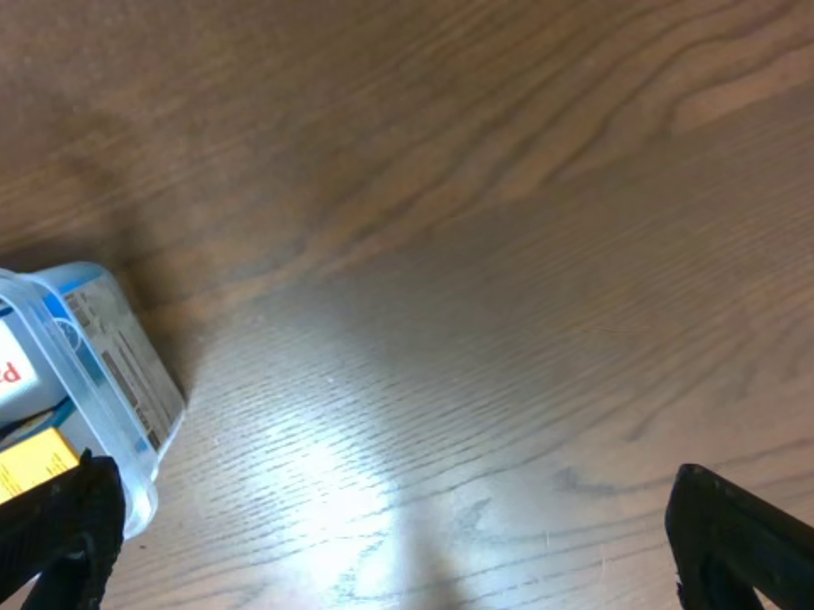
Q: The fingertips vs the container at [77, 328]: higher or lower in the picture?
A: In the picture, the fingertips appear lower than the container at [77, 328].
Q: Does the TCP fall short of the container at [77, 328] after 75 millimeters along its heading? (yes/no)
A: Yes
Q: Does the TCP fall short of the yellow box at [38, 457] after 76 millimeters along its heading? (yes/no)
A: Yes
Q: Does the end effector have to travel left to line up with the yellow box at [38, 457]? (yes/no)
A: Yes
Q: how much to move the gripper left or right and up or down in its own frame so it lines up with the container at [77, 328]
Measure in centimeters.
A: In the end effector's frame, pointing the fingers straight at the container at [77, 328] calls for a shift of 14.7 centimeters to the left and 4.4 centimeters down.
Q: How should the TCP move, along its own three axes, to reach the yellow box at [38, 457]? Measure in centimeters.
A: Shift 16.2 centimeters to the left, 9.5 centimeters down and 12.3 centimeters forward.
